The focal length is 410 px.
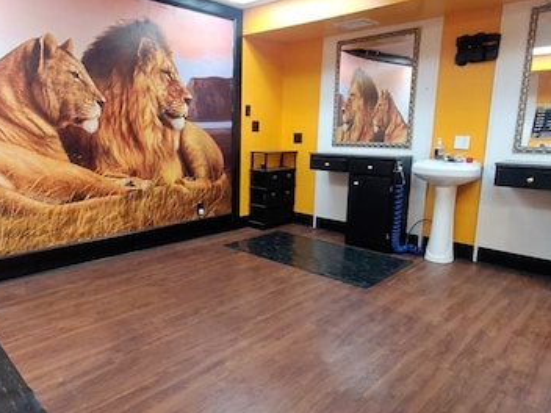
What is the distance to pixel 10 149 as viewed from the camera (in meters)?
2.83

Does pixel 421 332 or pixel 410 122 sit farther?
pixel 410 122

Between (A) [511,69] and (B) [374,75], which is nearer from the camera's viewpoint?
(A) [511,69]

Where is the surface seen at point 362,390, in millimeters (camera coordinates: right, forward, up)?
(383, 2057, -874)

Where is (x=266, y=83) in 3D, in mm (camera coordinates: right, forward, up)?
(-164, 5129, 1545)

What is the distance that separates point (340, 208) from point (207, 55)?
2.37m

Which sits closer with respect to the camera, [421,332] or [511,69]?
[421,332]

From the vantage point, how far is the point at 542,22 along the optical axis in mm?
3716

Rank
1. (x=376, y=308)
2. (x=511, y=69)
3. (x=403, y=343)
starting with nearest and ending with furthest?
1. (x=403, y=343)
2. (x=376, y=308)
3. (x=511, y=69)

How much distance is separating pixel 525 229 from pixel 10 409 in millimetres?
4077

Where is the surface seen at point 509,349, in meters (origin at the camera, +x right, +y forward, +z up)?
(1.27, 2.58, -0.80)

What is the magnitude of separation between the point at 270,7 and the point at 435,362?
3.75m

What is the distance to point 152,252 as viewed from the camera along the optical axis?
3926 mm

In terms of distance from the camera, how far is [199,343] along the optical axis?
2.32m

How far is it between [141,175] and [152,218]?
1.53ft

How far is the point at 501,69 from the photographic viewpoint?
12.8ft

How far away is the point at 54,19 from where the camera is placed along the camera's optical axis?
2981 mm

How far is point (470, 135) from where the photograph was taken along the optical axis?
4.14 metres

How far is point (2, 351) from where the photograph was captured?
2.03 meters

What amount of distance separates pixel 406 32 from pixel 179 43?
2.28 meters

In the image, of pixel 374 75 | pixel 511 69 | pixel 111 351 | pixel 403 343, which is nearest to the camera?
pixel 111 351

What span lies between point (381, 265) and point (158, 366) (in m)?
2.43

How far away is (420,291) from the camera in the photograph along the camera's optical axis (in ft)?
11.0
